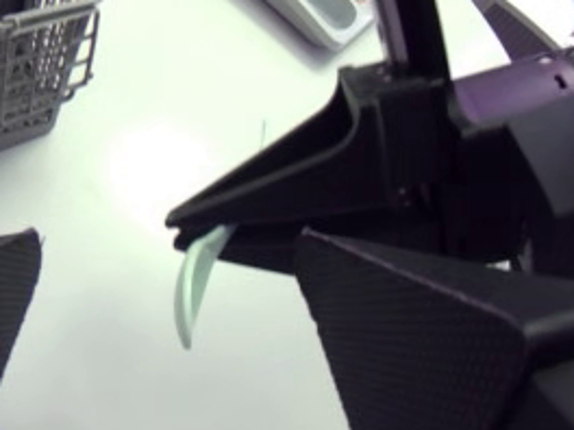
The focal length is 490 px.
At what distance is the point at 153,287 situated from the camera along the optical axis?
282 mm

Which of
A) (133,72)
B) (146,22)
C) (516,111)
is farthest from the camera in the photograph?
(146,22)

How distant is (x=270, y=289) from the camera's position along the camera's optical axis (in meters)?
0.324

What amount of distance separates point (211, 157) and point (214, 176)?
1.6cm

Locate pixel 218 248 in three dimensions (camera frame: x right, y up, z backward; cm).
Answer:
(-2.2, -1.1, -16.0)

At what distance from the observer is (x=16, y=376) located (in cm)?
21.8

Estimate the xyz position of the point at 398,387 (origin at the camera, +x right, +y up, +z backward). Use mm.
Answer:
(19, -29, -77)

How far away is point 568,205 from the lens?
0.313 ft

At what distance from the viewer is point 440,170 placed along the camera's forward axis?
0.139 metres

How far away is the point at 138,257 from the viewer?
0.933 ft

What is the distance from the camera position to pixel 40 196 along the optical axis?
0.868ft

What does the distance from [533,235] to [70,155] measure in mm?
266

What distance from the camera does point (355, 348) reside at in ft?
0.303

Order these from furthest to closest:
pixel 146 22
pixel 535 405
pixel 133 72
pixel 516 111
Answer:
1. pixel 146 22
2. pixel 133 72
3. pixel 516 111
4. pixel 535 405

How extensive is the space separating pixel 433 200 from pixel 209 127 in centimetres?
23.8

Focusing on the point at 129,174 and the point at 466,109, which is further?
the point at 129,174

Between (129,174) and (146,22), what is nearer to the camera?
(129,174)

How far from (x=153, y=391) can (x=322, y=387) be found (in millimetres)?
114

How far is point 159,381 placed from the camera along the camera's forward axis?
0.855ft

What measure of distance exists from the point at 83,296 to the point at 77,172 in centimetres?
8.0

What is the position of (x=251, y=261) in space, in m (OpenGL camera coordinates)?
(-0.012, -0.016, -0.165)

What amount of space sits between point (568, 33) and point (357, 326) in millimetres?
1433

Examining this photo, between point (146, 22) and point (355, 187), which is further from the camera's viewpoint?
point (146, 22)
